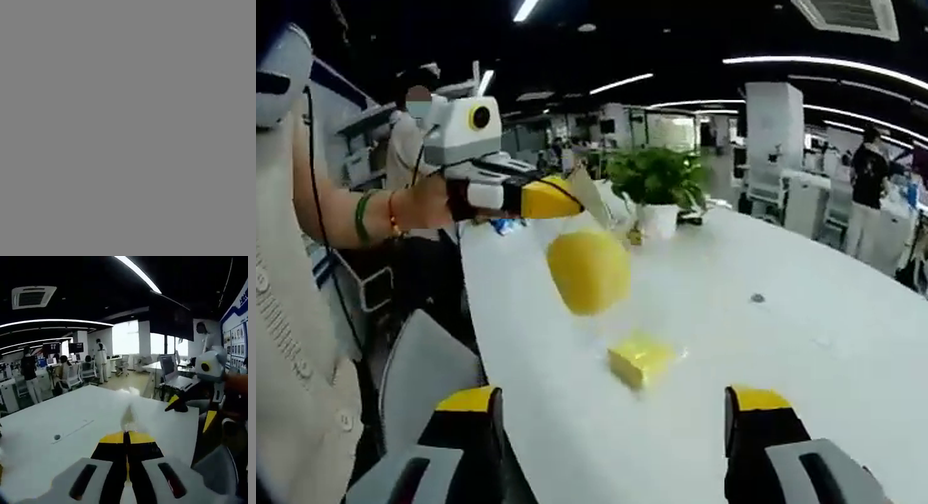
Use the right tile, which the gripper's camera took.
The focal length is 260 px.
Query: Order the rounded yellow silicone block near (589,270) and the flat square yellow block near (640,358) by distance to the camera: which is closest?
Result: the rounded yellow silicone block
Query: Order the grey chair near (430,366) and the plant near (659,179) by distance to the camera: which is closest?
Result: the grey chair
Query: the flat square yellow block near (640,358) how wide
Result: 8.8cm
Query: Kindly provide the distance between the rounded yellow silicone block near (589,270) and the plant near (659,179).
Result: 66.1cm
